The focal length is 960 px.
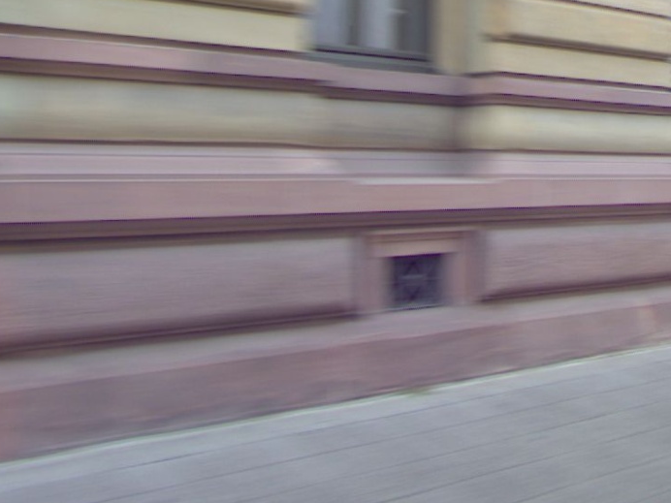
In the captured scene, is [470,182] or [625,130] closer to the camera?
[470,182]

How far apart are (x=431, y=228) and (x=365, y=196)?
0.60 m

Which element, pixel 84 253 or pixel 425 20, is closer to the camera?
pixel 84 253

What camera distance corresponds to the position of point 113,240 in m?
4.89

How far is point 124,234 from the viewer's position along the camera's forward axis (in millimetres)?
4959

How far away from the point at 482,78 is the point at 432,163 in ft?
2.07

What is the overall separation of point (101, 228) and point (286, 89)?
123cm

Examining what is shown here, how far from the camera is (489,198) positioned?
592 centimetres

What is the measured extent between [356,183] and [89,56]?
1.51 metres

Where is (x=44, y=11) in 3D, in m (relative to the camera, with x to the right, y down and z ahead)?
(-1.34, -1.10, 4.75)

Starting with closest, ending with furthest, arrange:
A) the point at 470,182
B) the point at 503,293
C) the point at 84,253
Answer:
1. the point at 84,253
2. the point at 470,182
3. the point at 503,293

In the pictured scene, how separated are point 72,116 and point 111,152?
0.80 ft

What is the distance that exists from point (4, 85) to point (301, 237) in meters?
1.62

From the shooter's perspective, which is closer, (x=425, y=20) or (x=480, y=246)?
(x=480, y=246)

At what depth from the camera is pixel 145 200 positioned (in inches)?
190

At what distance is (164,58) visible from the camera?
16.2 feet

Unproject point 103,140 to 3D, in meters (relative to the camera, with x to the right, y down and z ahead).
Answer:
(-1.10, -0.53, 4.92)

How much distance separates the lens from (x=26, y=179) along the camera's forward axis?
14.9 ft

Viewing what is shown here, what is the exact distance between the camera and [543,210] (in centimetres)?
636

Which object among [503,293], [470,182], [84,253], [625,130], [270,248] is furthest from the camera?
[625,130]

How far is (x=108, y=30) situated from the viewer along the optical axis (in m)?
4.94

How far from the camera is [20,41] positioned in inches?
181

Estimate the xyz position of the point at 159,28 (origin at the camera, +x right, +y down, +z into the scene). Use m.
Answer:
(-0.88, -1.10, 5.03)
